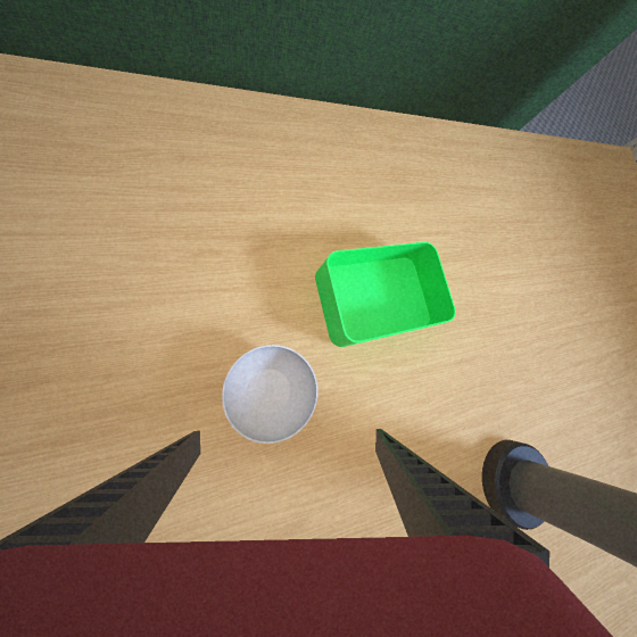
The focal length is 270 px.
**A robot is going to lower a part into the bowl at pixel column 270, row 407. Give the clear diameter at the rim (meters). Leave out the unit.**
0.080

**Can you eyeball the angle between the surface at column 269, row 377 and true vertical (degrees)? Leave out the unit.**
90

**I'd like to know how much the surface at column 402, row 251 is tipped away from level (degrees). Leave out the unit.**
90

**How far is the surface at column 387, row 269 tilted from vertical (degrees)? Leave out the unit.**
90

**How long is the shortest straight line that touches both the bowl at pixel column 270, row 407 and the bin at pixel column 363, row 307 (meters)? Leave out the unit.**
0.042

